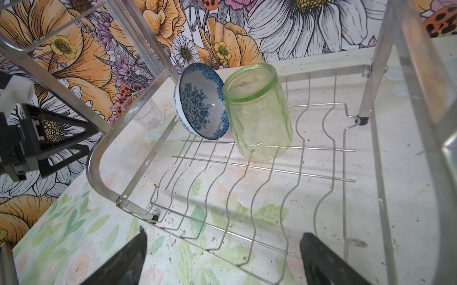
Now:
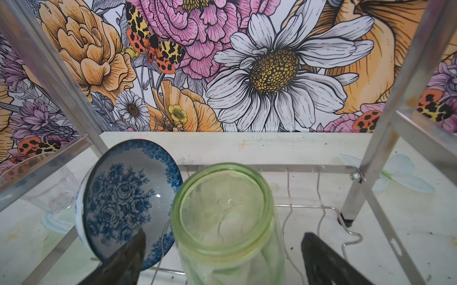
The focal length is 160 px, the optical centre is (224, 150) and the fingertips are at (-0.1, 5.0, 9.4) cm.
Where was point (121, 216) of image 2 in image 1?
[193, 117]
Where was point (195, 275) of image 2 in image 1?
[236, 119]
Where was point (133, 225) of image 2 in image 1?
[201, 123]
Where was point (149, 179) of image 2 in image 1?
[207, 96]
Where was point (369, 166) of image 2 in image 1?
[376, 59]
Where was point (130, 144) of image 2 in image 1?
[195, 66]
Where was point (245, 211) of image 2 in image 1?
[261, 83]
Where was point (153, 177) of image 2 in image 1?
[209, 94]
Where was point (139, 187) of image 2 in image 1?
[201, 101]
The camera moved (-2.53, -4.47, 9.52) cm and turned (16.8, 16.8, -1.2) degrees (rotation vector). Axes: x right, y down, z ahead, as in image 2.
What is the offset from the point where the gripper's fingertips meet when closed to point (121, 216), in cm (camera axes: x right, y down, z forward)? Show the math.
Same point in image 1: (193, 117)
Lens distortion: small, but non-square pixels can throw off triangulation
Estimated depth ≈ 18.2 cm
Right of the camera ≈ -11.6 cm
Down from the camera ≈ 6.9 cm
From the fingertips = (right, down, depth) - fingertips = (-11.6, 6.9, 18.2) - (-0.1, 5.0, 9.4) = (-11.5, 1.9, 8.8) cm
Would the fingertips close on that exact spot? no
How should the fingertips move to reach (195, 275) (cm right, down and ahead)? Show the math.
Same point in image 1: (236, 119)
Lens distortion: small, but non-square pixels can throw off triangulation
Estimated depth ≈ 9.0 cm
Right of the camera ≈ -1.6 cm
Down from the camera ≈ 6.6 cm
From the fingertips = (right, down, depth) - fingertips = (-1.6, 6.6, 9.0) - (-0.1, 5.0, 9.4) = (-1.5, 1.6, -0.4) cm
Would the fingertips close on that exact spot? maybe
